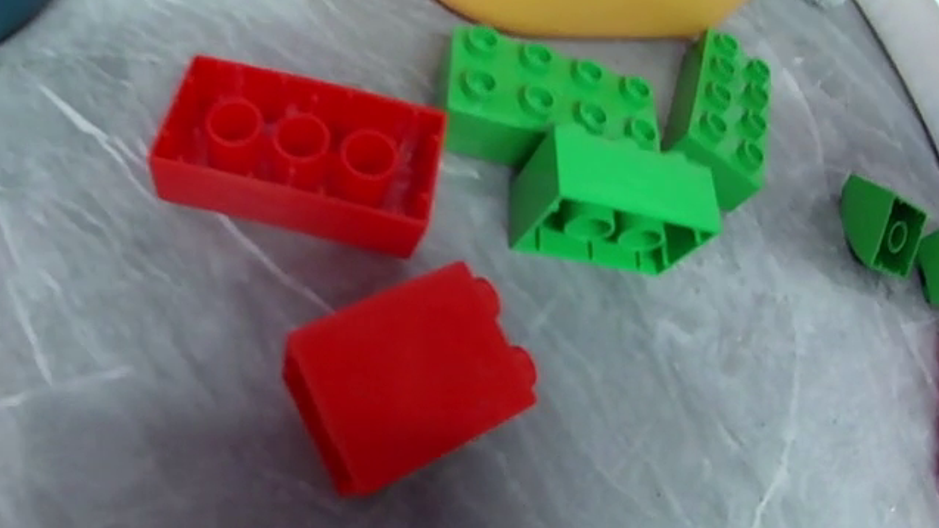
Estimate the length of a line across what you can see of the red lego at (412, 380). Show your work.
True span ≈ 3.1 cm
Edges: (372, 296), (447, 452)
Apparent span = √((447 - 372)² + (452 - 296)²) = 173 px
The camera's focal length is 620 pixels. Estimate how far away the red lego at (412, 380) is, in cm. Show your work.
Distance from the camera = focal length · true span / apparent span = 620 · 3.1 / 173 = 11.1 cm
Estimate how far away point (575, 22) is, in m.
0.175
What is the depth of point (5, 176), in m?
0.137
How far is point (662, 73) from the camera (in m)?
0.199
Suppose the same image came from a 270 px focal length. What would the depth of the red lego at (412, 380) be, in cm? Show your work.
Distance from the camera = focal length · true span / apparent span = 270 · 3.1 / 173 = 4.8 cm
